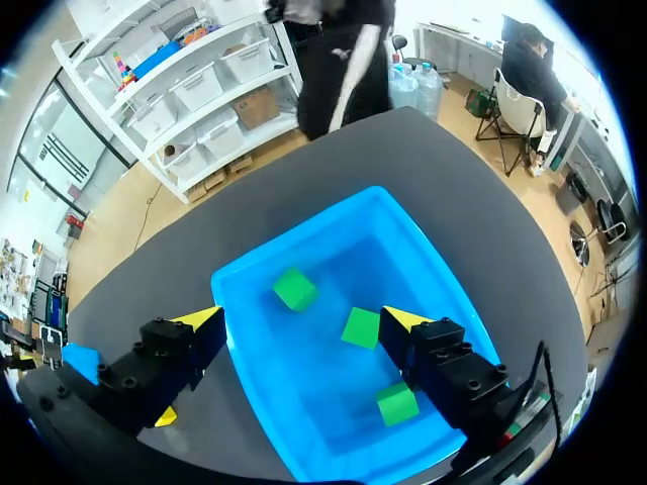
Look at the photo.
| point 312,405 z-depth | 16 centimeters. |
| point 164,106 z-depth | 81 centimeters. |
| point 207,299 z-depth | 24 centimeters. |
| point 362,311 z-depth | 16 centimeters. |
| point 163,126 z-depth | 91 centimeters. |
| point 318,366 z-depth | 18 centimeters. |
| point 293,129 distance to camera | 149 centimeters. |
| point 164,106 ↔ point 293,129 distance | 97 centimeters. |
